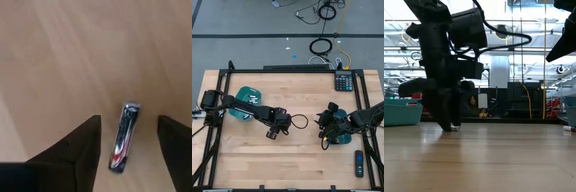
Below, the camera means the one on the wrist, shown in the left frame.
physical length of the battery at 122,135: 1.7 in.
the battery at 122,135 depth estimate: 4.4 in.
